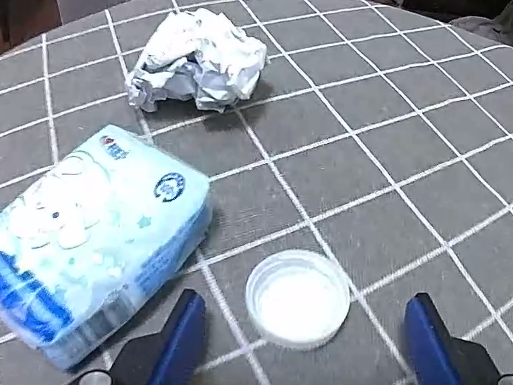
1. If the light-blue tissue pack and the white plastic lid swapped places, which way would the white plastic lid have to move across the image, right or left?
left
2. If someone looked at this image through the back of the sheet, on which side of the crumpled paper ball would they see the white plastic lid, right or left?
left
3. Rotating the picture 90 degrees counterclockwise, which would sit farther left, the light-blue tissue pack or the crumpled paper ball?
the crumpled paper ball
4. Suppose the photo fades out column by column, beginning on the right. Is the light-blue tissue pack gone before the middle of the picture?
no
